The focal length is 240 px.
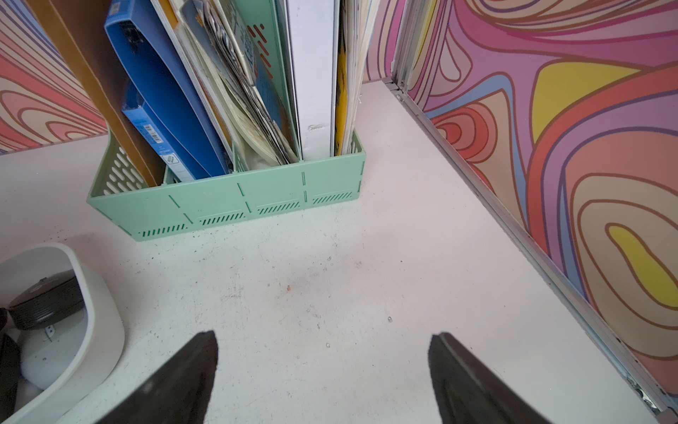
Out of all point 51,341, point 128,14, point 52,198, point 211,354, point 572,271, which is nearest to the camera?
point 211,354

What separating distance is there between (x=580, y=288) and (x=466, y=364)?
1.406 feet

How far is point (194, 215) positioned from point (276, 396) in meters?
0.227

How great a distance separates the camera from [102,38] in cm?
20.2

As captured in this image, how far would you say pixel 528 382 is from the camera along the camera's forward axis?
0.824 feet

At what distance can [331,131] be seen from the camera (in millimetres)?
301

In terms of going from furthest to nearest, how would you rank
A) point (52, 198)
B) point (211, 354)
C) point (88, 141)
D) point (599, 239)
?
point (88, 141)
point (52, 198)
point (599, 239)
point (211, 354)

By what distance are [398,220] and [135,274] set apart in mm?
368

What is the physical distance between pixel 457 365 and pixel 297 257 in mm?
257

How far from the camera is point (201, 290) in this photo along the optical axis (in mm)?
301

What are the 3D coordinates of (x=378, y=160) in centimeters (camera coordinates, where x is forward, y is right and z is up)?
(42.3, 9.1, 8.4)

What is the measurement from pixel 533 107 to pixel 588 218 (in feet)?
0.526

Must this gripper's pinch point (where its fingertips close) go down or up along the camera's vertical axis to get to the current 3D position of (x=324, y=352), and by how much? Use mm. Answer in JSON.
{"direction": "down", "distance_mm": 95}

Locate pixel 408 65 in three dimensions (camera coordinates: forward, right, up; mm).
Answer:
(575, 198, 331)

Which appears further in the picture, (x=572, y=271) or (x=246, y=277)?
(x=572, y=271)

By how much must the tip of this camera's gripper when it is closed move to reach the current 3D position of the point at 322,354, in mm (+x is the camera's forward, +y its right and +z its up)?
(168, -6, -97)

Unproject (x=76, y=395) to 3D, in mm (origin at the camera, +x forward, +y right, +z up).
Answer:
(219, -232, -159)

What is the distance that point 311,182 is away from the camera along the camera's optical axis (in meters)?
0.323

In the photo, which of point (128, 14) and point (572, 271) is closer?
point (128, 14)

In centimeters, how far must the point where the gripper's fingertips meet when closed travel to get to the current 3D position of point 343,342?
19.6

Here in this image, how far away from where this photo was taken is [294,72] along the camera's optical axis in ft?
0.774

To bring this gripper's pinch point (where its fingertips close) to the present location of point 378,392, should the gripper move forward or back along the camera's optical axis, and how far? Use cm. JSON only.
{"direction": "forward", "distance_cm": 15.0}

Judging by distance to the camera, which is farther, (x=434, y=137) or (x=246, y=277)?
(x=434, y=137)

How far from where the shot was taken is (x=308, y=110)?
0.270 meters

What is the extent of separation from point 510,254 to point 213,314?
398 millimetres

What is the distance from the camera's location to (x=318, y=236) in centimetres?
34.2

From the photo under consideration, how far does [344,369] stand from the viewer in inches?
10.06
